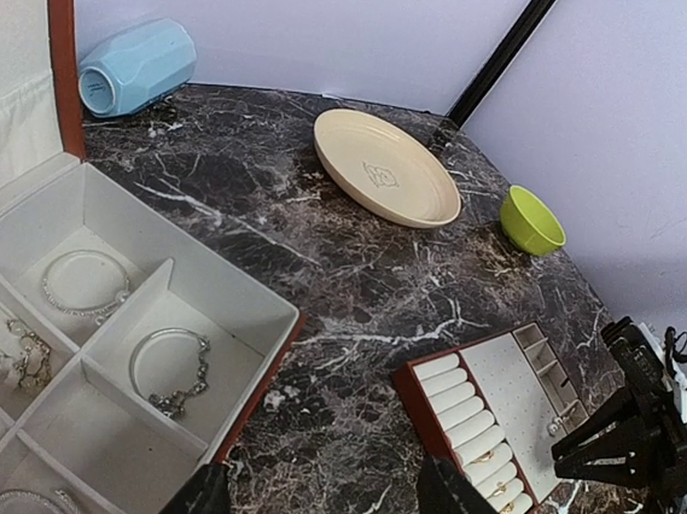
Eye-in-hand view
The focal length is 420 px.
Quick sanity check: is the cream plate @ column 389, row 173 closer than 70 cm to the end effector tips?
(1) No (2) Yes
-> 2
